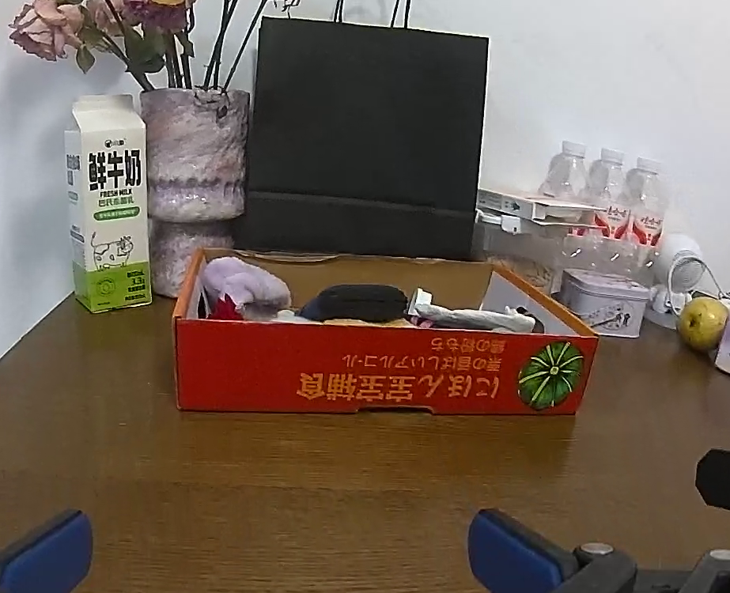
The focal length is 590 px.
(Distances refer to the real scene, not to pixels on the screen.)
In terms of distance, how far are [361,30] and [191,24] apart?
183 millimetres

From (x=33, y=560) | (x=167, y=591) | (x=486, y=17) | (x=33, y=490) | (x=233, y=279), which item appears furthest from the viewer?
(x=486, y=17)

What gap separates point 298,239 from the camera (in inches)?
25.58

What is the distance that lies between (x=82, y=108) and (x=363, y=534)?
1.644ft

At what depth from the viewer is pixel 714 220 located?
2.670 ft

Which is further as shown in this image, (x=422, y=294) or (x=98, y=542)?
(x=422, y=294)

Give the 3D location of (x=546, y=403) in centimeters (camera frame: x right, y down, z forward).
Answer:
(14.8, 8.2, 45.6)

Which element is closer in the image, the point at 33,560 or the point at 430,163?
the point at 33,560

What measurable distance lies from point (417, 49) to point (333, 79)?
9.9cm

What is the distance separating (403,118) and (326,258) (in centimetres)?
17.7

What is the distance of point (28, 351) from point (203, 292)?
175 mm

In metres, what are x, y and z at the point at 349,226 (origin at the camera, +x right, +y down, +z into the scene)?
(-0.016, -0.077, 0.652)

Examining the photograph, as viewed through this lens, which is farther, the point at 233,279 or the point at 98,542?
the point at 233,279

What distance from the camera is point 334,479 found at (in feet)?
1.140

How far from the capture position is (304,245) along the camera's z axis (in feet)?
2.138

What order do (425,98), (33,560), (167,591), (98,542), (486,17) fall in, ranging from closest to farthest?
(33,560), (167,591), (98,542), (425,98), (486,17)

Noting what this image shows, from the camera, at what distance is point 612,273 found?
0.740 meters

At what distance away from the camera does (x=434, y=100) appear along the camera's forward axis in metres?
0.619

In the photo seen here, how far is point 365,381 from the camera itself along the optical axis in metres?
0.421

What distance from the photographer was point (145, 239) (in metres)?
0.602

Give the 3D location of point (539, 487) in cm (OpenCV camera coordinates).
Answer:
(11.7, 12.0, 36.0)

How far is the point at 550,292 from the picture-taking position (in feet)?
2.473

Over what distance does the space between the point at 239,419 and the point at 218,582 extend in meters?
0.162
